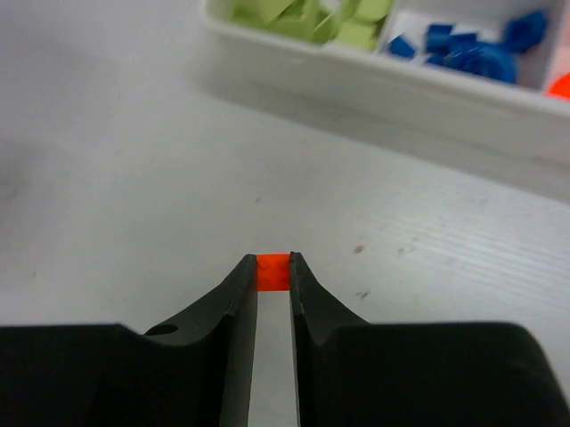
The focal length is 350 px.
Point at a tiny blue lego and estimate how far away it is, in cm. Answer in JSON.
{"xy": [401, 48], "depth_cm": 22.0}
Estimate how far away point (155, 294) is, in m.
0.22
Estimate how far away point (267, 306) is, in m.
0.21
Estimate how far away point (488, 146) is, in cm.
20.7
